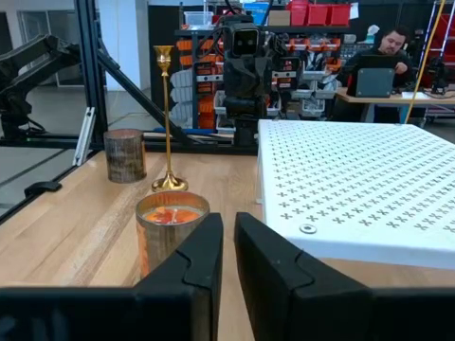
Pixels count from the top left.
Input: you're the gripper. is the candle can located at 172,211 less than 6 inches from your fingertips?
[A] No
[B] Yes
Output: A
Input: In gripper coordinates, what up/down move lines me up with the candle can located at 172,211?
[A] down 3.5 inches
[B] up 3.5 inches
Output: A
